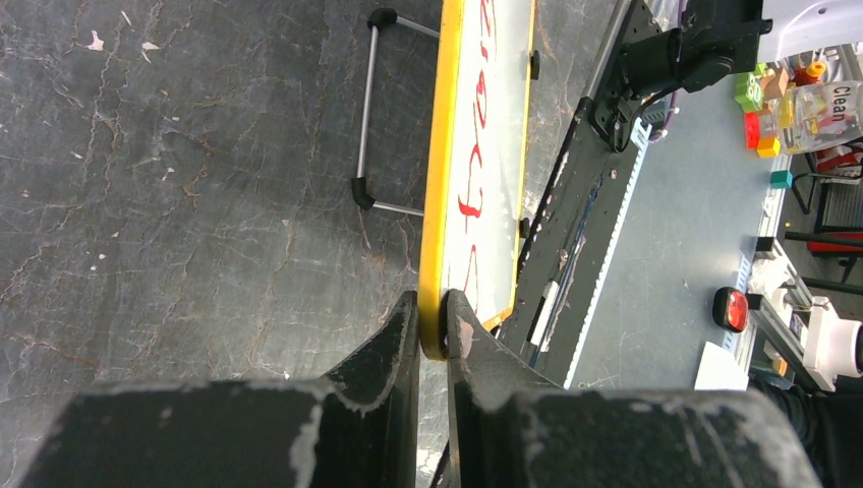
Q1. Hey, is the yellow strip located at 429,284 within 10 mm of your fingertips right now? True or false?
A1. false

